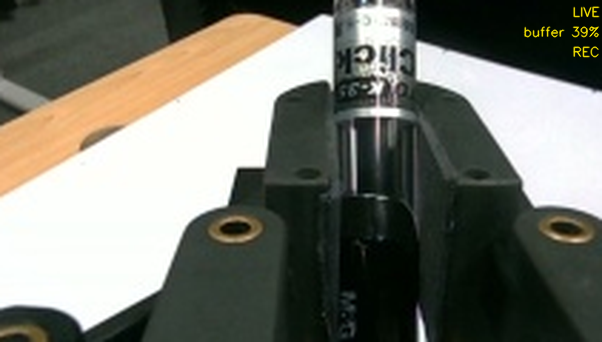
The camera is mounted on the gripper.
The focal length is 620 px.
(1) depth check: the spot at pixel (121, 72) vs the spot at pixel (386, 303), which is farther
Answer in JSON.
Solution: {"answer": "spot at pixel (121, 72)"}
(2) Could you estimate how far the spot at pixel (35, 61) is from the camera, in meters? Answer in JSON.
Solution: {"answer_m": 1.993}
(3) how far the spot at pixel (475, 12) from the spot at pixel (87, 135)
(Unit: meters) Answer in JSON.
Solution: {"answer_m": 0.554}
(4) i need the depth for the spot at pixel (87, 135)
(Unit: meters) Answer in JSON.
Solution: {"answer_m": 0.452}
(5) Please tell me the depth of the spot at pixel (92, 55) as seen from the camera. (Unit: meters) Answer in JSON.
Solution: {"answer_m": 2.030}
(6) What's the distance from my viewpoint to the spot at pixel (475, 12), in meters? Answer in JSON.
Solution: {"answer_m": 0.808}
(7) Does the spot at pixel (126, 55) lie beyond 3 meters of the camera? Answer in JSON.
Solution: {"answer": false}
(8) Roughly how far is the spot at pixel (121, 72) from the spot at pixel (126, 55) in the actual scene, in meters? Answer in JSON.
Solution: {"answer_m": 1.569}
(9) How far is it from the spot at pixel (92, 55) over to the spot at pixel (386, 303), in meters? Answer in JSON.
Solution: {"answer_m": 2.095}
